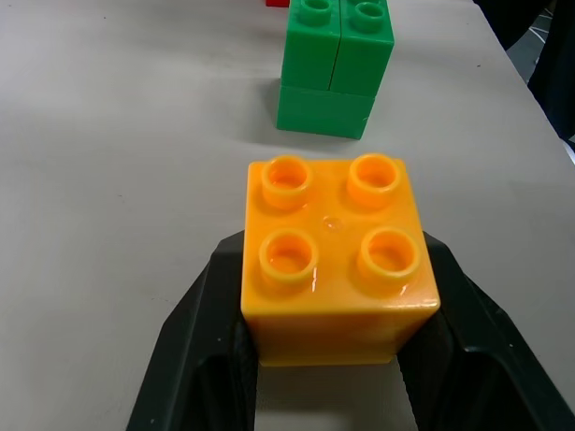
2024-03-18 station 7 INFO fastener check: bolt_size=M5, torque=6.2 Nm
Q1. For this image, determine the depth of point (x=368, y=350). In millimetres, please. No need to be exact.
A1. approximately 78 mm

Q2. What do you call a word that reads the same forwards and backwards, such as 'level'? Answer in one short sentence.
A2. It is called a palindrome.

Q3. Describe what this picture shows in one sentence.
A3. A black gripper holds an orange toy brick with four round studs above a pale surface, with green bricks stacked behind it.

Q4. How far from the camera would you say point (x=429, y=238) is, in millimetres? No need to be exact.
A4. approximately 86 mm

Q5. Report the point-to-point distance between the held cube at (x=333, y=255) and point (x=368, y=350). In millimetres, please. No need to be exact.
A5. approximately 26 mm

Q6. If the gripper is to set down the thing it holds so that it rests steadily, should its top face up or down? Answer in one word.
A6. Up

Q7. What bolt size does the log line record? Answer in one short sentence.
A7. The log line records a bolt size of M5.

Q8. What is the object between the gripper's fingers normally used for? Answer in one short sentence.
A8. It is normally clipped together with others like it to build toy structures.

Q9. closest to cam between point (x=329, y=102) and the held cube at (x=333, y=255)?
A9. the held cube at (x=333, y=255)

